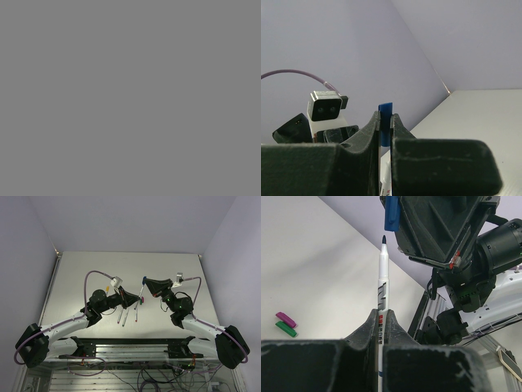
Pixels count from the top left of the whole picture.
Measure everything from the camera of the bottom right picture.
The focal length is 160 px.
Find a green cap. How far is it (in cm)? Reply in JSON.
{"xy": [285, 329], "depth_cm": 31.1}
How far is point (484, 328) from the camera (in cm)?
70.9
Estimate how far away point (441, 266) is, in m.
0.17
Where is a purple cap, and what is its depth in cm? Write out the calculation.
Location: (285, 317)
Edges: (277, 312), (296, 326)
Apparent size = √((296 − 277)² + (326 − 312)²) = 24 px
Physical size ≈ 4.6 cm
Distance = focal length × physical size / apparent size = 160 × 4.6 / 24 = 30.7 cm
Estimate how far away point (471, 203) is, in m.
0.16
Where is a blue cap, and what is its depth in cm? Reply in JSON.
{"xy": [391, 215], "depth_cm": 11.2}
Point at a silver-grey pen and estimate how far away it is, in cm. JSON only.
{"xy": [382, 281], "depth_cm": 13.3}
